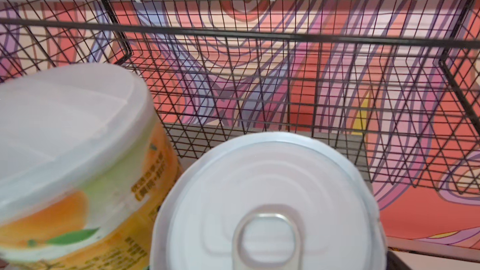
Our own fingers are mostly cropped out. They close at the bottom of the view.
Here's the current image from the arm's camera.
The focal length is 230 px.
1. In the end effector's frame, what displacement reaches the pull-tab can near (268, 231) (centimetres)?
0.1 to the left, then 2.7 up, then 0.8 back
